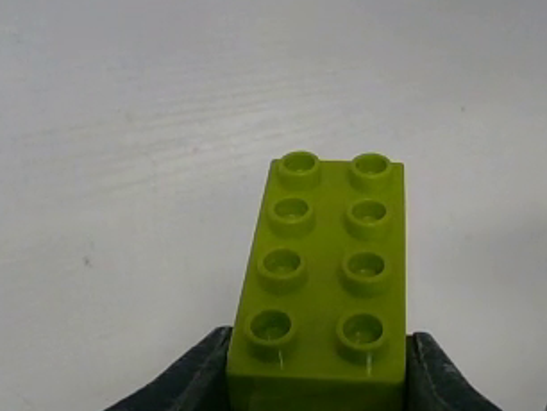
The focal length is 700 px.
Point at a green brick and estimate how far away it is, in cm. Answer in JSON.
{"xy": [317, 354], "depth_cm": 12.3}
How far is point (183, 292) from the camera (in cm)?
29.6
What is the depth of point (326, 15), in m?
0.326
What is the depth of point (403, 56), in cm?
34.8
